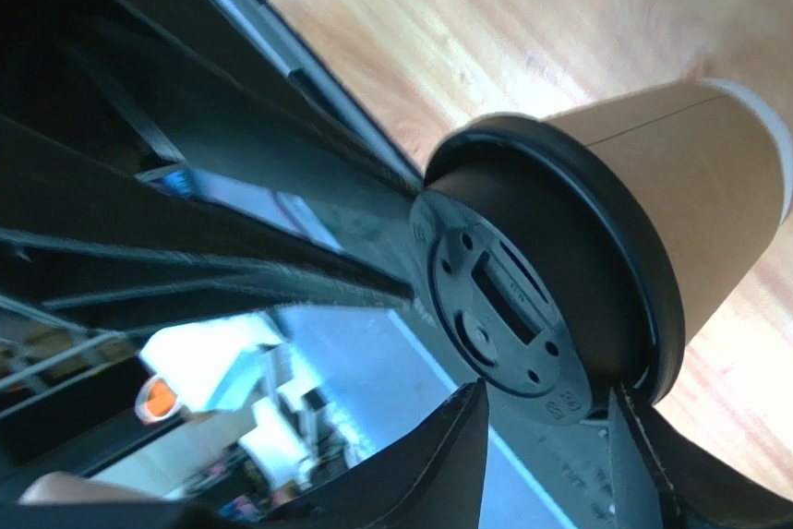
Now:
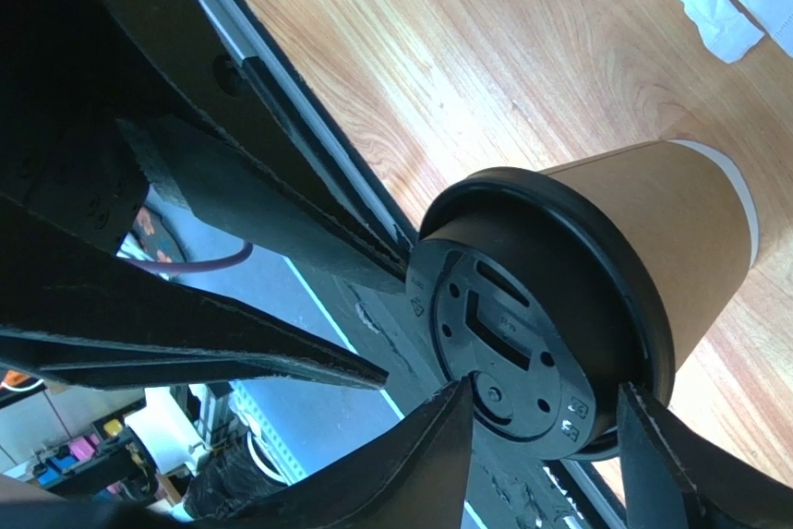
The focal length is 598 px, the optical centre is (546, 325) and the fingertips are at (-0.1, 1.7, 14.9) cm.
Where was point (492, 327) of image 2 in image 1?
[499, 285]
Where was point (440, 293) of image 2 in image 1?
[444, 237]
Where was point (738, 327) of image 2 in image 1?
out of view
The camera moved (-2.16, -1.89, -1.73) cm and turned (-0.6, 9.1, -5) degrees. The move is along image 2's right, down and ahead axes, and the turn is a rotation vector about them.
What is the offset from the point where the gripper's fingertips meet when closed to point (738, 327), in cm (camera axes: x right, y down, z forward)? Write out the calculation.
Same point in image 1: out of view, so can't triangulate
Depth ~ 23.3 cm
Right of the camera = (x - centre x) * depth / focal length = (738 - 546) * 23.3 / 598 = 7.5 cm
Down from the camera = (y - centre y) * depth / focal length = (327 - 325) * 23.3 / 598 = 0.1 cm
From the fingertips = (right, down, depth) - fingertips = (7.5, 0.1, 23.3) - (-0.1, 1.7, 14.9) = (7.6, -1.6, 8.4) cm
Would the fingertips close on that exact spot? no
